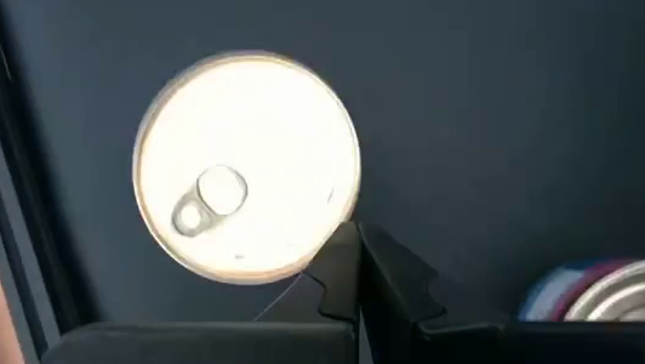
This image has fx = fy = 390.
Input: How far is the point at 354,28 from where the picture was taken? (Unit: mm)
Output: 191 millimeters
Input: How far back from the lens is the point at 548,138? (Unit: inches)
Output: 7.1 inches
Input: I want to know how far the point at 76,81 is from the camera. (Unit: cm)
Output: 19.7 centimeters
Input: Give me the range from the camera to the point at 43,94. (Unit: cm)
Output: 19.8 centimeters
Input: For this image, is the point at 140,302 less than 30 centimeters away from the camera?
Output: yep
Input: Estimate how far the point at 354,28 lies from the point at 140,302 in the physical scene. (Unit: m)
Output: 0.168 meters
